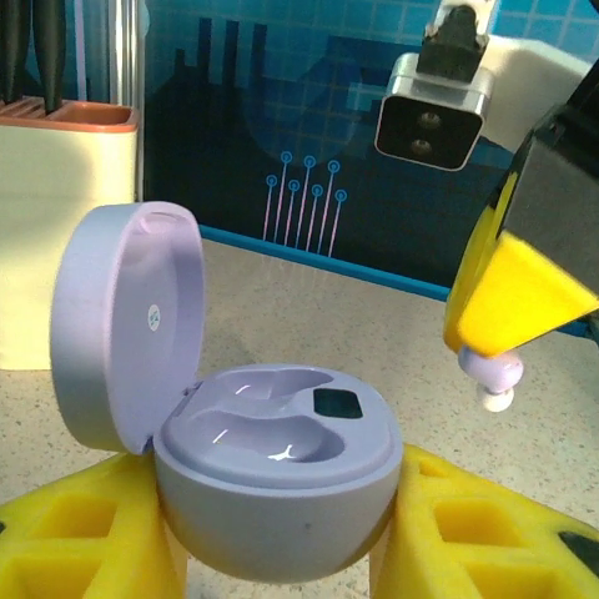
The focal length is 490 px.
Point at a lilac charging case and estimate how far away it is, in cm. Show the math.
Position in the image: (242, 473)
Endpoints: (62, 260), (366, 551)
Size in the image = sqrt((366 - 62)^2 + (551 - 260)^2) = 421 px
Actual size ≈ 5.7 cm
Distance from the camera = focal length * actual size / size in the image = 490 * 5.7 / 421 = 6.6 cm
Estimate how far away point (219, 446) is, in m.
0.068
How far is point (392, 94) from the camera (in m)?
0.198
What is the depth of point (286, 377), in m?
0.097
